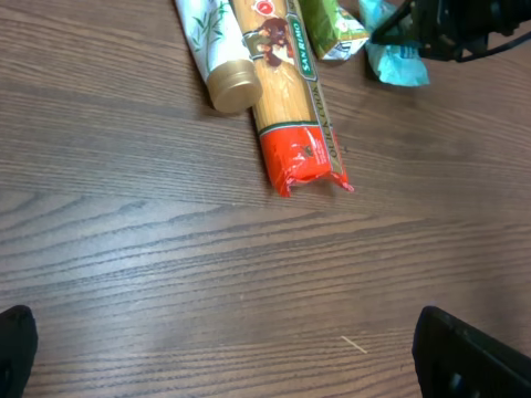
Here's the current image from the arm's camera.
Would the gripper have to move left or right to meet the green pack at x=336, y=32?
right
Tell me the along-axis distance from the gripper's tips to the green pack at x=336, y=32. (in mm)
360mm
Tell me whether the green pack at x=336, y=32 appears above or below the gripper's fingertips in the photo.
above
